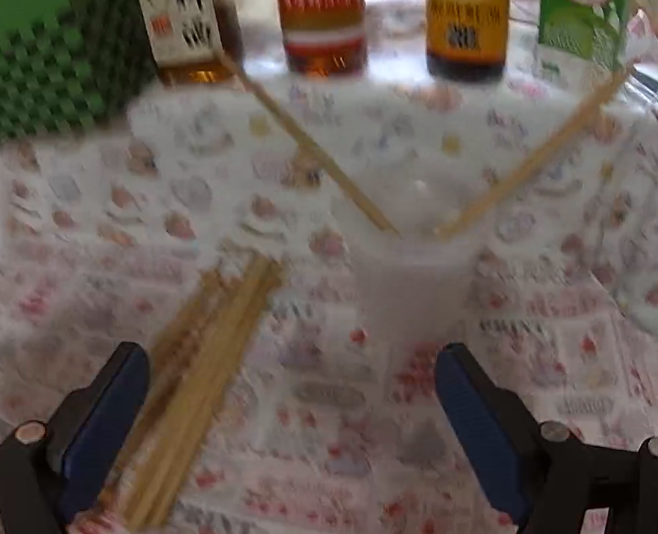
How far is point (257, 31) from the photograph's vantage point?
29.2 cm

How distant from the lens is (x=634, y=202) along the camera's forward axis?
0.272 meters

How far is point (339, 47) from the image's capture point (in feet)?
0.834

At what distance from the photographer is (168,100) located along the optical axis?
0.266 meters

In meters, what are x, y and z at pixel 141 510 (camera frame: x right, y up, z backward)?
(-0.107, -0.148, -0.197)

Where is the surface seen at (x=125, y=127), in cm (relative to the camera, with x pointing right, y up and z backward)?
(-15.5, 10.6, -27.6)

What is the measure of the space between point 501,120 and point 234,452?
269mm

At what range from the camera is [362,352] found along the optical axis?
0.917ft

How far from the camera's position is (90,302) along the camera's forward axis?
32.3cm

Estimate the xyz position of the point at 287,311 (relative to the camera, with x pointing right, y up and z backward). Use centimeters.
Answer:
(-3.1, -3.4, -31.0)

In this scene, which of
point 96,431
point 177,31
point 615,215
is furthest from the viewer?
point 615,215

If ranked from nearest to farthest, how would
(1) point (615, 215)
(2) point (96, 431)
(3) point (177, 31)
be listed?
(2) point (96, 431) < (3) point (177, 31) < (1) point (615, 215)

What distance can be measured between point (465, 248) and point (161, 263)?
267mm

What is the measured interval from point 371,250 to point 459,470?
0.458ft

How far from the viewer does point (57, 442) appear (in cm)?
6.4

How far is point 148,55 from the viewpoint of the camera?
0.917 ft

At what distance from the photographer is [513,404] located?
0.279ft

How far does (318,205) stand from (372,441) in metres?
0.177

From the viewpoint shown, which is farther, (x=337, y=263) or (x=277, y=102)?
(x=337, y=263)

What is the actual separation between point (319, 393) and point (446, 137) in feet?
0.616

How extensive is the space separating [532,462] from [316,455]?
0.180 meters

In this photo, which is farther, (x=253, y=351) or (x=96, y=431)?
(x=253, y=351)

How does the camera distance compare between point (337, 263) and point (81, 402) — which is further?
point (337, 263)
